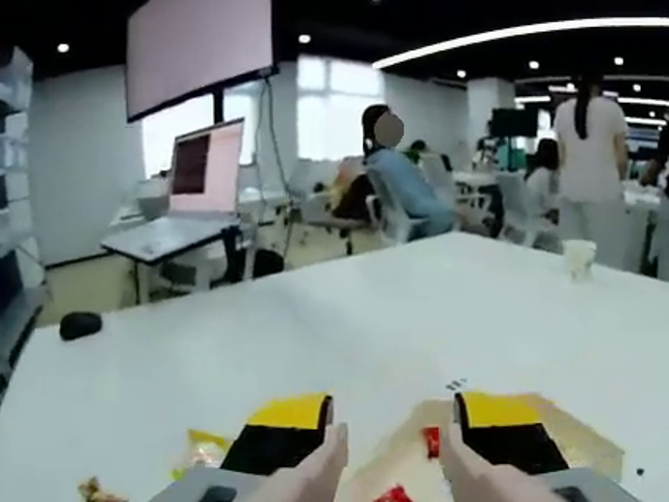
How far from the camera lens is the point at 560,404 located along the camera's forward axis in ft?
0.875

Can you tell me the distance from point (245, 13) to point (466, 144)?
618.9cm

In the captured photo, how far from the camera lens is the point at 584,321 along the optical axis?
41.2 centimetres

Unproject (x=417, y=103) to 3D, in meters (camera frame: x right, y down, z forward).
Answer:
(1.472, -2.763, 5.662)

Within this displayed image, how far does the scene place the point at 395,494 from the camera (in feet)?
0.652

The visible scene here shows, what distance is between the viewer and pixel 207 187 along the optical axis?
79.4cm

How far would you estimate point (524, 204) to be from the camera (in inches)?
69.56

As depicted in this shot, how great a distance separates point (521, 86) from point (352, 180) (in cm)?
456.9

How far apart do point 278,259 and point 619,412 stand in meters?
1.759

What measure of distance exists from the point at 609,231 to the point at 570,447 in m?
1.595

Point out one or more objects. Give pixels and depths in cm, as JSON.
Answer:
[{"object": "worktop", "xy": [406, 321], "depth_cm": 49.7}, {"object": "container", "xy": [589, 452], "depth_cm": 17.9}]

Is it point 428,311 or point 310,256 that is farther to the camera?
point 310,256

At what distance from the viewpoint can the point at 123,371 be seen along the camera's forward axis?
379 mm

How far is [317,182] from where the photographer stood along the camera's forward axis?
16.406ft

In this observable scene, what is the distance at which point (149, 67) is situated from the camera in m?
0.712

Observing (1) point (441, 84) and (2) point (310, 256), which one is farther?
(1) point (441, 84)

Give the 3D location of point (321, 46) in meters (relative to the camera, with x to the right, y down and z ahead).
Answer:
(-0.332, -3.168, 4.533)

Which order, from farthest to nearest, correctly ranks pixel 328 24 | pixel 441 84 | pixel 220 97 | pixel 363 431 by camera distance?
pixel 441 84 > pixel 328 24 > pixel 220 97 > pixel 363 431
